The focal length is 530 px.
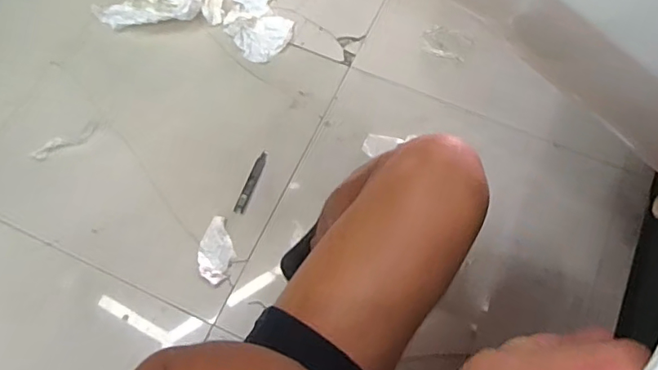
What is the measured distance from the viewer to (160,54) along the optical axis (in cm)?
119.5

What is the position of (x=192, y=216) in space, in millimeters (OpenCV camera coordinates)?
(-268, 60, 1044)

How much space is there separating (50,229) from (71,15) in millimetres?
508

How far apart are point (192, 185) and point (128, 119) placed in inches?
8.51

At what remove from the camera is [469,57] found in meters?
1.123

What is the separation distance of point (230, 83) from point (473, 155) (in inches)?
29.63

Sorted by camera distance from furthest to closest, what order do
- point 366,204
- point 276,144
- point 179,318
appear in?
point 276,144
point 179,318
point 366,204

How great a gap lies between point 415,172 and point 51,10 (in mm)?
1106

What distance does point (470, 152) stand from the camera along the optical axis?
0.530 metres

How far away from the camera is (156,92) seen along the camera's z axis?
1170mm

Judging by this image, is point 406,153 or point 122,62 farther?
point 122,62

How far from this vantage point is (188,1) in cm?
116.8

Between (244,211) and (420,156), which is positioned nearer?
(420,156)

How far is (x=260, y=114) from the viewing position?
1.133 m

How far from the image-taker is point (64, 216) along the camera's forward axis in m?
1.061

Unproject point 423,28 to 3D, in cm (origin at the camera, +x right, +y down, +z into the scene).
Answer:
(21.3, -35.2, 117.6)

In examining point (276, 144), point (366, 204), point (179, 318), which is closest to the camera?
point (366, 204)

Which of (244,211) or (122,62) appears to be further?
(122,62)

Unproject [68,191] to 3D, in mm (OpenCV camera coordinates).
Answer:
(-525, 13, 1079)

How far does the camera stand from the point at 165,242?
1038 mm

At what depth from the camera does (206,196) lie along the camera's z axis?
1054 millimetres

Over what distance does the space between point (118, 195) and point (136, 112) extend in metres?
0.190
